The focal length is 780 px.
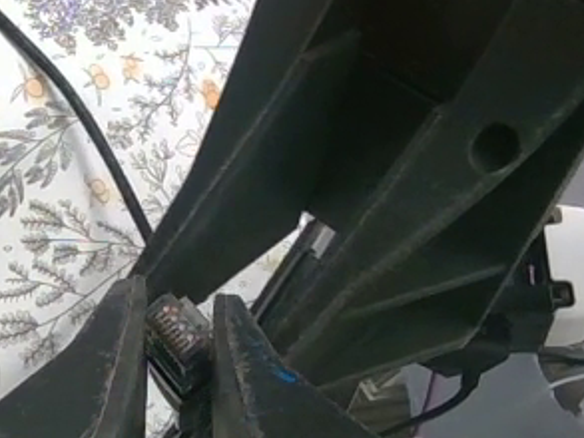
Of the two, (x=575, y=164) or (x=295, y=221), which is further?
(x=295, y=221)

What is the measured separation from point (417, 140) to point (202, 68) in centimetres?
36.4

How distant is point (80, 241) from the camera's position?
14.91 inches

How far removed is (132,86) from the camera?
44.4cm

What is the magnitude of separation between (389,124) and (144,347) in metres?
0.094

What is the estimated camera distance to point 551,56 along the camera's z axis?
146 millimetres

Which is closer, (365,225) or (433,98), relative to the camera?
(365,225)

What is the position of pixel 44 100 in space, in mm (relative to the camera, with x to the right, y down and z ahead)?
(-127, -61, 389)

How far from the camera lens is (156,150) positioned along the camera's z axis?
0.443 metres

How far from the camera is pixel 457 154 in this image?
0.498ft

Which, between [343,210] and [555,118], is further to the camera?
[343,210]

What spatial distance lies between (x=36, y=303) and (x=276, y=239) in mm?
186

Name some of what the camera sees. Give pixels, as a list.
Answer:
- black cable [34,58]

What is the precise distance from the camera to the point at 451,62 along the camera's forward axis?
0.175 meters

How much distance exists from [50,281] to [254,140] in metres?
0.224

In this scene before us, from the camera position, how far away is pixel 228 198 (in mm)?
167

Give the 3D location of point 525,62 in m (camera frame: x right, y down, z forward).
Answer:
(0.042, -0.028, 0.147)

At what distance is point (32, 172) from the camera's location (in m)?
0.368
